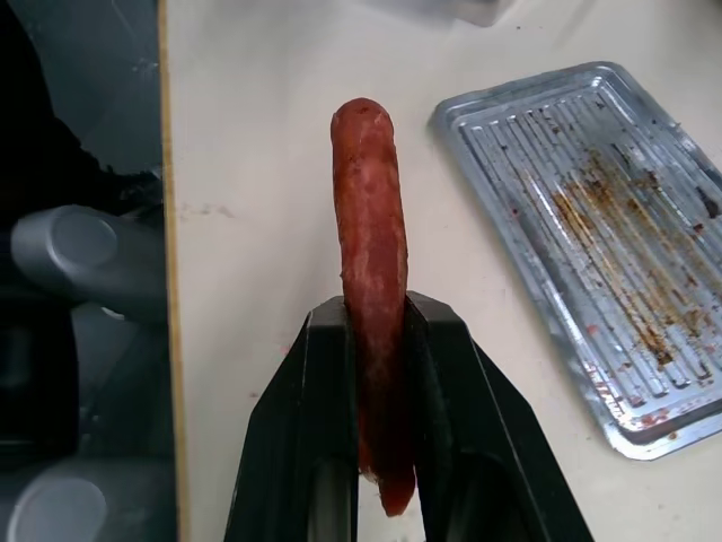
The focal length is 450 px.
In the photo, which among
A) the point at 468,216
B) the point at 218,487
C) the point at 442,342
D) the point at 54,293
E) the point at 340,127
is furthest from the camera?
the point at 54,293

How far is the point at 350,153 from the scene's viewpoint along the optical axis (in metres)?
0.093

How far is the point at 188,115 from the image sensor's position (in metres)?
0.277

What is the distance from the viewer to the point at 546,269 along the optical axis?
237mm

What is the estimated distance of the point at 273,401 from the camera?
0.065 meters

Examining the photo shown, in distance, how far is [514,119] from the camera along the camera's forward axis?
28.6cm

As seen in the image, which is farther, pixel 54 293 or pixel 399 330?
pixel 54 293

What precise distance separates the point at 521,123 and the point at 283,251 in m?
0.174

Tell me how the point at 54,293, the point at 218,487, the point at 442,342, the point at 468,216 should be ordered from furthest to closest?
1. the point at 54,293
2. the point at 468,216
3. the point at 218,487
4. the point at 442,342

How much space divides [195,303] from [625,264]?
230 millimetres

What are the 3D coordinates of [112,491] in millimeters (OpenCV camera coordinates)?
(-184, 168, 335)

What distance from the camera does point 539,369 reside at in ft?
0.735

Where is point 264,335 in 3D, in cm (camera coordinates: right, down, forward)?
(-4.4, 3.2, 22.1)

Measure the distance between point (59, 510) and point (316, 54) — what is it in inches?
14.27

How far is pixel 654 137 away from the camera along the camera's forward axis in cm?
28.0

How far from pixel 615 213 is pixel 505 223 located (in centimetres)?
6.7

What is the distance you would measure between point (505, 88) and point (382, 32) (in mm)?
100

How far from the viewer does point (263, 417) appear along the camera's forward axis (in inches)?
2.50

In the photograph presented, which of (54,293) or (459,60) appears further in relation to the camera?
(54,293)

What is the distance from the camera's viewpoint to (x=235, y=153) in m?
0.268

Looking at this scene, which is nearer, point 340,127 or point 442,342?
point 442,342

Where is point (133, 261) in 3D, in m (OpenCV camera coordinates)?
(-0.221, -0.010, 0.446)
